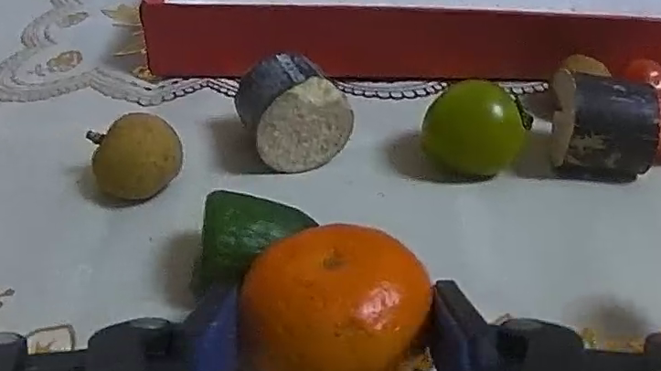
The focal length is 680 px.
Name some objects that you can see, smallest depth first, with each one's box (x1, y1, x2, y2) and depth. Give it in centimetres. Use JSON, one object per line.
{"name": "green cucumber piece", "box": [193, 190, 317, 292], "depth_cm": 17.1}
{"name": "green cherry tomato", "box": [421, 80, 528, 177], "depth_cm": 22.0}

